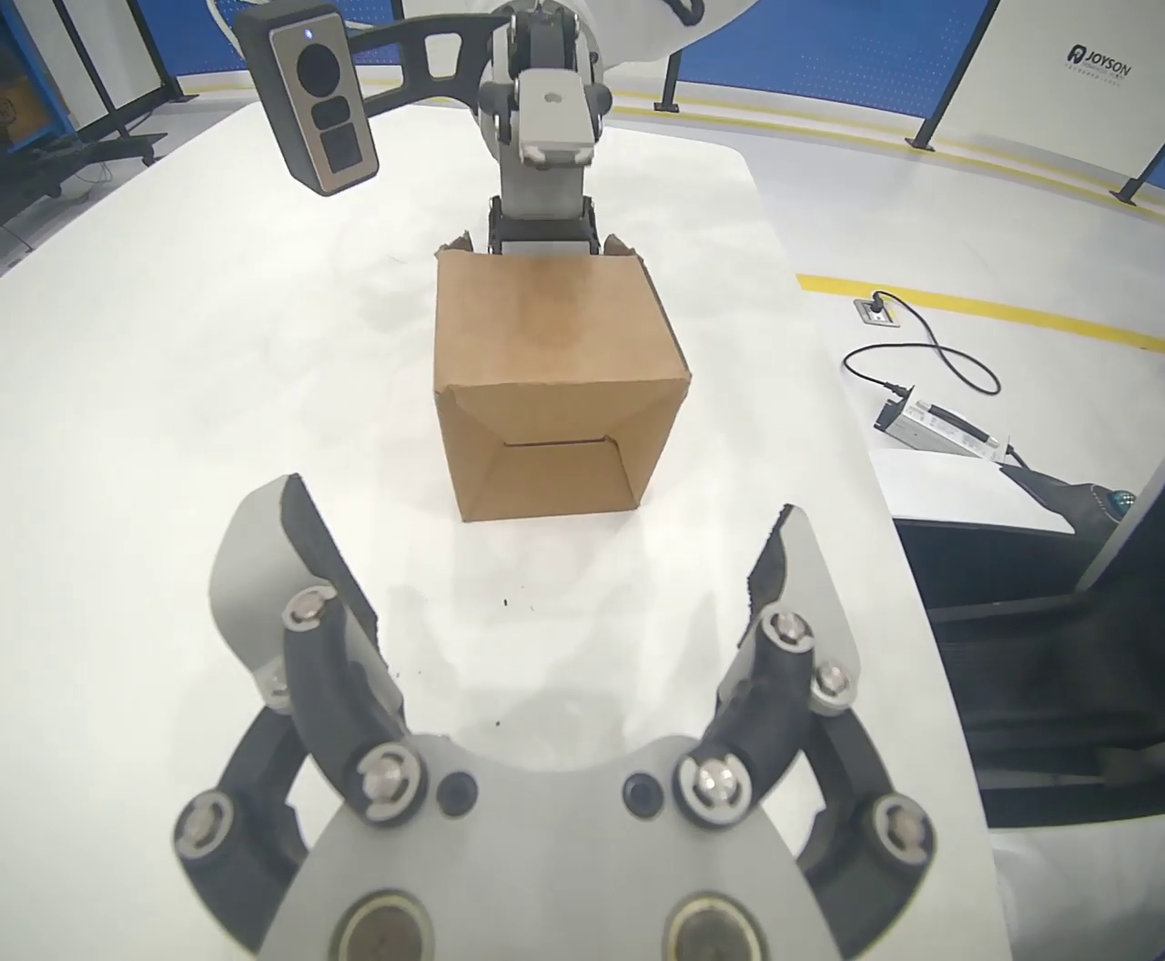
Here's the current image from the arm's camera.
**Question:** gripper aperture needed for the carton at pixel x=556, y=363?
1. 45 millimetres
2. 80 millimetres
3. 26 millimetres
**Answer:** 2. 80 millimetres

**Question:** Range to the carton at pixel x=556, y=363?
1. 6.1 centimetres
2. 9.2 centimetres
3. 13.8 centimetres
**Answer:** 3. 13.8 centimetres

